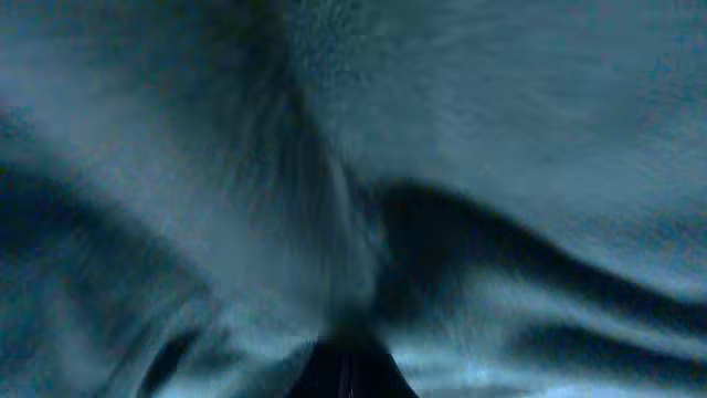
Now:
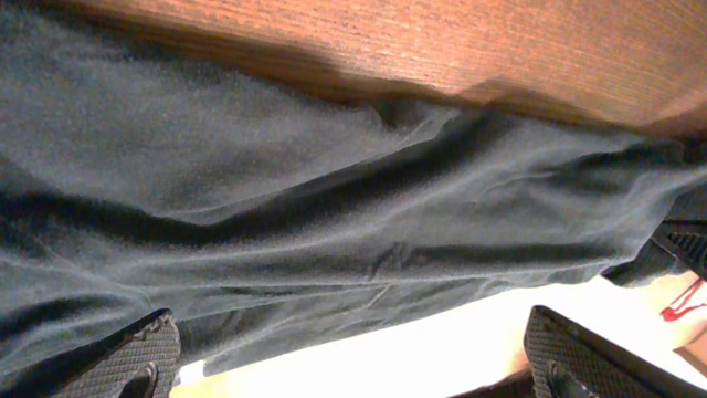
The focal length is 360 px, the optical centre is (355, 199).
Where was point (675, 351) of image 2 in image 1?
out of view
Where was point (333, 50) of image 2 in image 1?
out of view
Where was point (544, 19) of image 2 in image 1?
out of view
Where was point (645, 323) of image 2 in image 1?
out of view
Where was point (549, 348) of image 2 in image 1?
on the gripper
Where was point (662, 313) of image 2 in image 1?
out of view
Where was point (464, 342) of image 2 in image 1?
out of view
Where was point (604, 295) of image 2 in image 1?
out of view
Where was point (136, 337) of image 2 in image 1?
on the gripper
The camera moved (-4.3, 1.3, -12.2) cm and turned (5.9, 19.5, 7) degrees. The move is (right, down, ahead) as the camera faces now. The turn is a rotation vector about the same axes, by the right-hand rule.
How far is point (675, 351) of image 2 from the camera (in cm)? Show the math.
Match in image 1: out of view, so can't triangulate
Depth by eye: about 77.2 cm
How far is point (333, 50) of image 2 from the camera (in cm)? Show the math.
Match in image 1: out of view, so can't triangulate
Depth by eye: about 15.5 cm
